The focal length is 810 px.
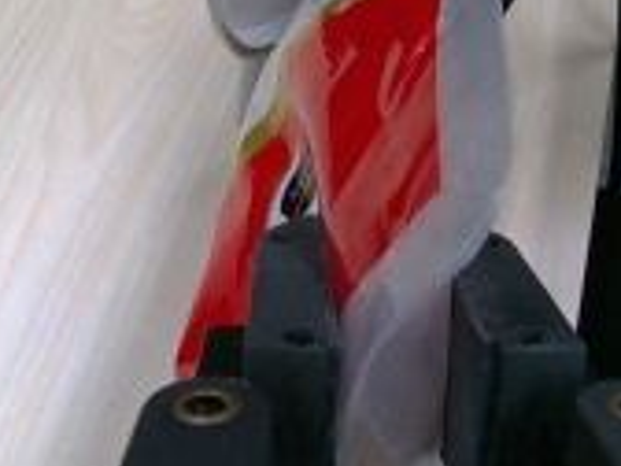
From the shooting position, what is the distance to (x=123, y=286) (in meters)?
0.354

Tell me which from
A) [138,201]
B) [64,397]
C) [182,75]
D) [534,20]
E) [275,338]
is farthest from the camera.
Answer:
[534,20]

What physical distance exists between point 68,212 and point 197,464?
1.053 feet

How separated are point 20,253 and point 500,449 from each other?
31.3cm

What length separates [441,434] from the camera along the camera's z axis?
10.1 cm

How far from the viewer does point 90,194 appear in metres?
0.377

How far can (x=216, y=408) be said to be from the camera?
0.078 metres

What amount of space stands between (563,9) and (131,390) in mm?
321

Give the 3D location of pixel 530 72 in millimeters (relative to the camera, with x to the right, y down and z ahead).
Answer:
(119, -86, 439)

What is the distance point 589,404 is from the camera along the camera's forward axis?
0.249 ft

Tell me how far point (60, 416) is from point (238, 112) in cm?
16.8

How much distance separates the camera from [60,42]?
421 millimetres

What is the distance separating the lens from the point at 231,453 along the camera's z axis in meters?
0.070

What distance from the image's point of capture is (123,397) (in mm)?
329

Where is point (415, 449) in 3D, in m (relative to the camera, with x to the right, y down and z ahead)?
(0.013, 0.027, 0.100)

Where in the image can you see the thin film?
(393, 160)

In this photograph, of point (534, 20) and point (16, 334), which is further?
point (534, 20)

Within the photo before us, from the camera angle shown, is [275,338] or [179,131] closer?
[275,338]
